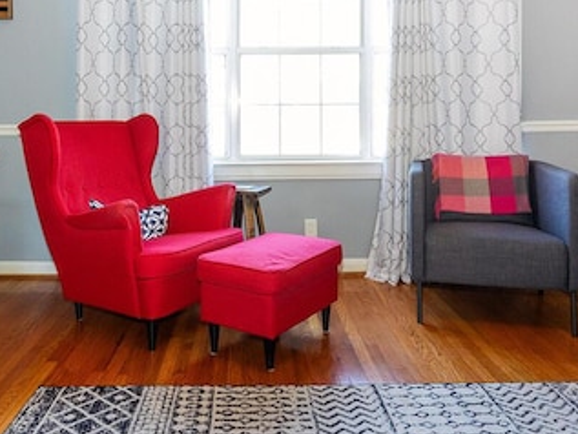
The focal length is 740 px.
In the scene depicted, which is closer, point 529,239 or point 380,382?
point 380,382

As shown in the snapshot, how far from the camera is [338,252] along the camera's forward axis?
11.2ft

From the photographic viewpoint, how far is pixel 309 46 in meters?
4.88

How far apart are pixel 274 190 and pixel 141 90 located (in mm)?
1050

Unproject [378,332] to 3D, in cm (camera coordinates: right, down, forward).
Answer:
(43, 56, 354)

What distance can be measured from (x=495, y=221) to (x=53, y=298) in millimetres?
2509

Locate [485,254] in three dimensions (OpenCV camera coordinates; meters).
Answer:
(0.95, 0.18, 3.58)

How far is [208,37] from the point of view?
472 centimetres

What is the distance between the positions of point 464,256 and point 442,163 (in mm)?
643

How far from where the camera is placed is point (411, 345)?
3.34 m

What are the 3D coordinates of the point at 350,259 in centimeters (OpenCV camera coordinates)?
(41, 29, 486)

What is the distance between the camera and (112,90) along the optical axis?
15.1 ft

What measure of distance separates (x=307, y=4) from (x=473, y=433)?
3.31 metres

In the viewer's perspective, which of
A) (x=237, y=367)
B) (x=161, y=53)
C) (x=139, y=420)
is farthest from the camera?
(x=161, y=53)

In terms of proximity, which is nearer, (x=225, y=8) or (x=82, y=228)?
(x=82, y=228)

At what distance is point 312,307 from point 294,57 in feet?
7.17

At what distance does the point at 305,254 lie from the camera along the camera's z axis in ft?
10.4

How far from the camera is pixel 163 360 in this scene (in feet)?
10.1

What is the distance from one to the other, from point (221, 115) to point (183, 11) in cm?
69

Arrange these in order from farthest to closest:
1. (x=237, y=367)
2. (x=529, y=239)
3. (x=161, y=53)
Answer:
(x=161, y=53)
(x=529, y=239)
(x=237, y=367)

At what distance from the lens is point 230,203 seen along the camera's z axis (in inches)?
148

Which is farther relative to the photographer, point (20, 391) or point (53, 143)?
point (53, 143)

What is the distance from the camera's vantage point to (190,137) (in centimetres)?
462
